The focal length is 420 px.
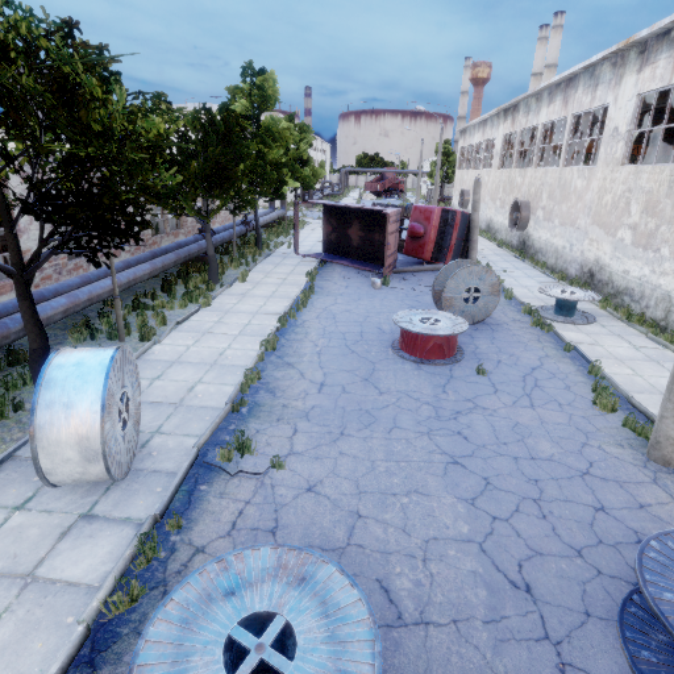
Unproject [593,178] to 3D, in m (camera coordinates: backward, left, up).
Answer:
(-18.57, -11.66, 7.26)

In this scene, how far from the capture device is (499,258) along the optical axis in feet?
84.1

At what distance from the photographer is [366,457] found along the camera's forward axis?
7.62 m

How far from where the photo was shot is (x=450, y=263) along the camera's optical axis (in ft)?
46.3

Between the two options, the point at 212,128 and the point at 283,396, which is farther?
the point at 212,128

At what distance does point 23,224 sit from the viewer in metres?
13.6

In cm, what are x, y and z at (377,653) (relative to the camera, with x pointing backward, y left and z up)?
(-380, -35, -268)

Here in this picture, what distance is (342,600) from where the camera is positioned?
4226 millimetres

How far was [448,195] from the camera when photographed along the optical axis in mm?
72747

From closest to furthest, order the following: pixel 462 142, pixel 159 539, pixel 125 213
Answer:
pixel 159 539 → pixel 125 213 → pixel 462 142

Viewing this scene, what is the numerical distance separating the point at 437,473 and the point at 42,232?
29.4 feet

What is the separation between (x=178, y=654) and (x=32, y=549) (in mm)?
3191

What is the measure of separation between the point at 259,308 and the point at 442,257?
1139 centimetres

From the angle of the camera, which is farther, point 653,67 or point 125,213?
point 653,67

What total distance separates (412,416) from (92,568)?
585cm

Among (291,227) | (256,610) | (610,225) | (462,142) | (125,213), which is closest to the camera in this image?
(256,610)

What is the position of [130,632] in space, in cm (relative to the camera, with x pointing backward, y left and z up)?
(-480, 221, -315)

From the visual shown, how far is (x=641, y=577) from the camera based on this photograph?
4546 millimetres

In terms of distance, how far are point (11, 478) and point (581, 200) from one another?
2283cm

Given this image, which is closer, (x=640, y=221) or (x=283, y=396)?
(x=283, y=396)

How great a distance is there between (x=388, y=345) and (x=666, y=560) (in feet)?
26.8

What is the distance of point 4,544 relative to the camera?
5740 millimetres

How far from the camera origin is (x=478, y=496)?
6.81 meters
